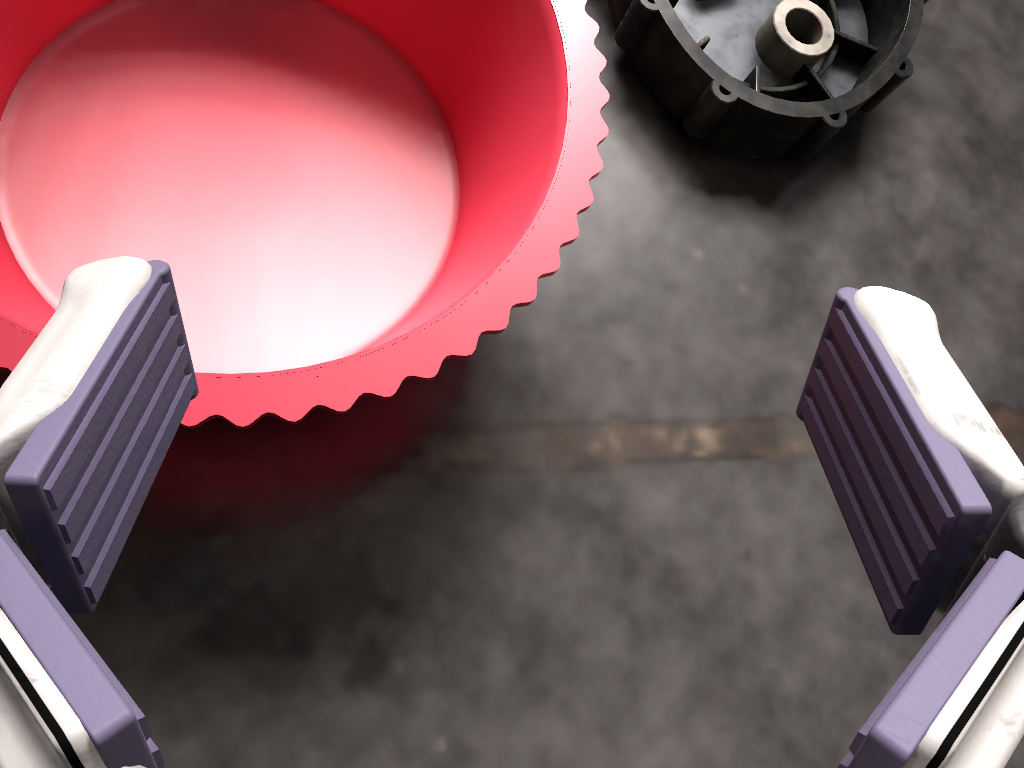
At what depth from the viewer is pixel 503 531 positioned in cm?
37.6

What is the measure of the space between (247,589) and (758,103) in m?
0.32

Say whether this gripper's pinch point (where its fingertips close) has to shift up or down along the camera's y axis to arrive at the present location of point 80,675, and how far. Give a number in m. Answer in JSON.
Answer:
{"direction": "down", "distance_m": 0.032}

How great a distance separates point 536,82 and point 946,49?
0.31 meters

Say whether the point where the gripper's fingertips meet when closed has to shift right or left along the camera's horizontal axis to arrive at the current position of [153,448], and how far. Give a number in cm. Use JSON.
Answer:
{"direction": "left", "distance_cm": 4.9}

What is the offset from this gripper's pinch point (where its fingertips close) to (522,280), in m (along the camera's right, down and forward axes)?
(0.005, -0.028, 0.167)

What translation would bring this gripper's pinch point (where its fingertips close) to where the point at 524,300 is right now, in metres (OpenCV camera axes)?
(0.006, -0.021, 0.165)

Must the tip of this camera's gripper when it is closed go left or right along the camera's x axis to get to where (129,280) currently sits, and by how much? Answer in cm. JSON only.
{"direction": "left", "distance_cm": 5.1}

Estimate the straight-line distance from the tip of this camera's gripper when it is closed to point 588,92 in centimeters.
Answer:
22.3

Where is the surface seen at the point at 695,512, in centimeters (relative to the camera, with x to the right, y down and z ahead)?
(8.3, 5.8, 40.0)

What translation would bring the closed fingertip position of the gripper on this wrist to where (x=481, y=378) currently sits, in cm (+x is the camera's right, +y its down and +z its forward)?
(-1.2, 0.5, 25.6)

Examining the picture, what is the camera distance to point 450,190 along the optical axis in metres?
0.41

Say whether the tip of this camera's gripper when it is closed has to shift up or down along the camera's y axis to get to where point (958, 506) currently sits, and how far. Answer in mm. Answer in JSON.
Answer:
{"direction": "down", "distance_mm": 21}

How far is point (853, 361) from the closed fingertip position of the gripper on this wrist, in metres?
0.05

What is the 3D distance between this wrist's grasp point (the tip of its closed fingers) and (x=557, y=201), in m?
0.19

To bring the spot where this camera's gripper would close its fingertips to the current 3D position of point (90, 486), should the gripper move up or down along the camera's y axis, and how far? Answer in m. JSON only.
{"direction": "down", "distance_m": 0.019}

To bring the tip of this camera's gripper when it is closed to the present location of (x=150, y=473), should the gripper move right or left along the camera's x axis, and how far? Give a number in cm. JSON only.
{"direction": "left", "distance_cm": 4.9}

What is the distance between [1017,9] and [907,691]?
60.3 centimetres

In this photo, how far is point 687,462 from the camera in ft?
1.33

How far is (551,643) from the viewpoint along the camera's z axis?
0.37 m
